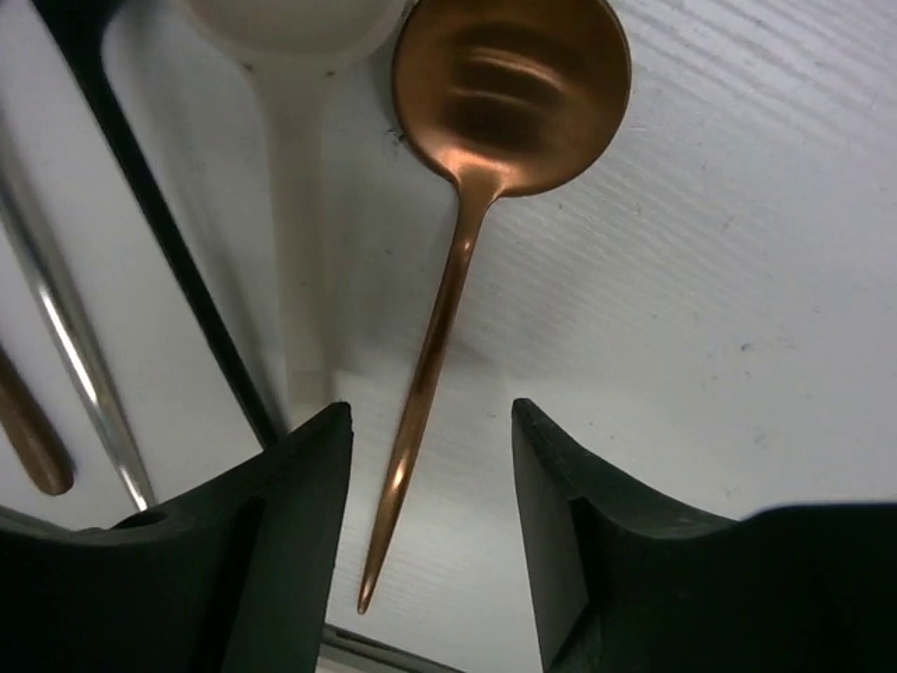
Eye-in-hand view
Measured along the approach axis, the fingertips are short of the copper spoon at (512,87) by three centimetres.
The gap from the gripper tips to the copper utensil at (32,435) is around thirteen centimetres.
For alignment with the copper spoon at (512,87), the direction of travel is right.
